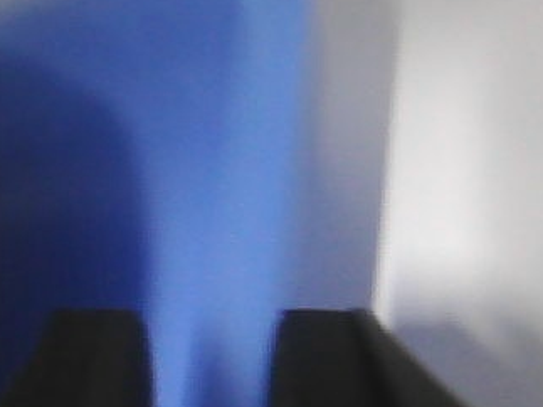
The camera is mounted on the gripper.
Q1. How far from the camera would you say the blue tray at (170,59) is?
A. 23.9 cm B. 39.0 cm C. 103.6 cm D. 63.5 cm
A1. A.

Q2. Now find how far the surface at (380,116) is from the surface at (321,19).
A. 7.1 cm B. 3.9 cm
A2. B.

Q3. Depth of the surface at (63,26) from the viewer?
A. 25.6 cm B. 100.1 cm C. 50.7 cm D. 197.8 cm
A3. A.

